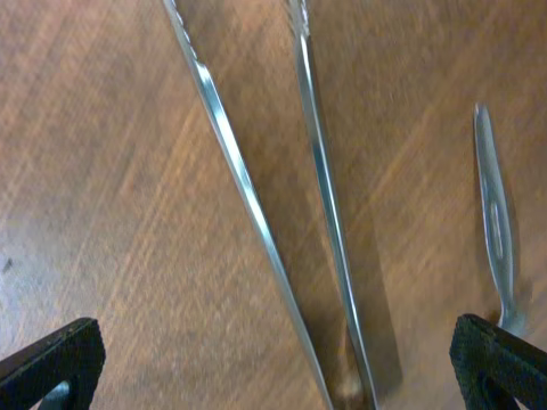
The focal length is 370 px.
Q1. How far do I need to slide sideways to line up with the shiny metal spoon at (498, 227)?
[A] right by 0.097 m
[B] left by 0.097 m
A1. [A] right by 0.097 m

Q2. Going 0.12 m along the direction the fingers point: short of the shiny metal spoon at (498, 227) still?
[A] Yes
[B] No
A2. [B] No

